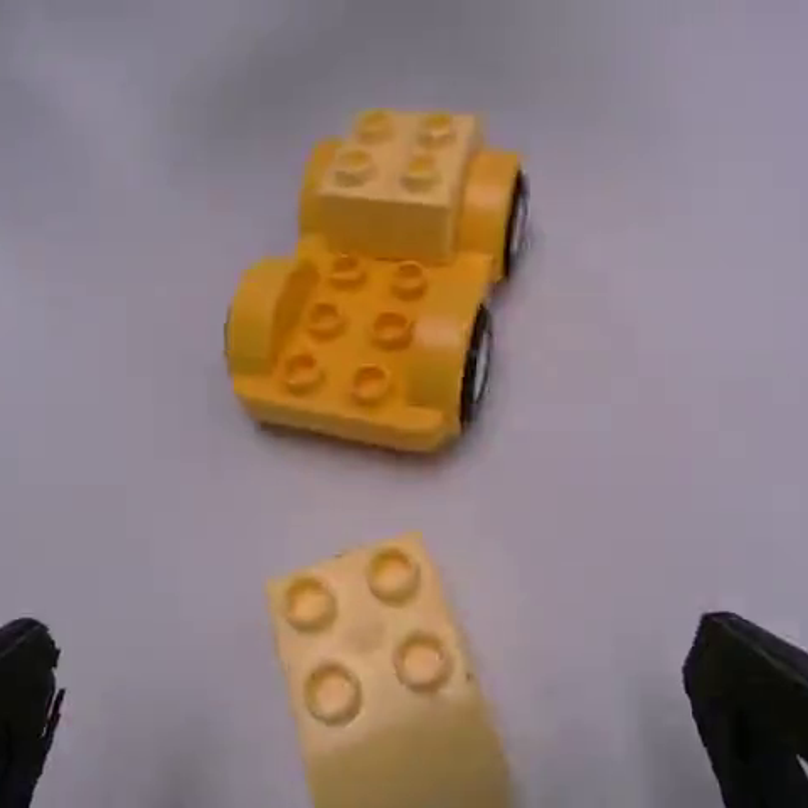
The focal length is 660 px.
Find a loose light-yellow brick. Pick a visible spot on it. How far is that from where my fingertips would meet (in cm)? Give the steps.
Where the fingertips would meet: pixel (375, 654), depth ≈ 9.5 cm
Loose light-yellow brick: pixel (377, 659), depth ≈ 11.4 cm
Ahead = object depth - fingertip depth = 11.4 - 9.5 = 1.9 cm
Right of the fingertips ≈ 0.1 cm
Down from the fingertips ≈ 0.8 cm
Total distance = √(ahead² + right² + down²) = √(1.9² + 0.1² + 0.8²) = 2.1 cm
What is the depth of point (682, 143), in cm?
20.8
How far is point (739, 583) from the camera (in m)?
0.133
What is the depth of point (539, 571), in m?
0.140
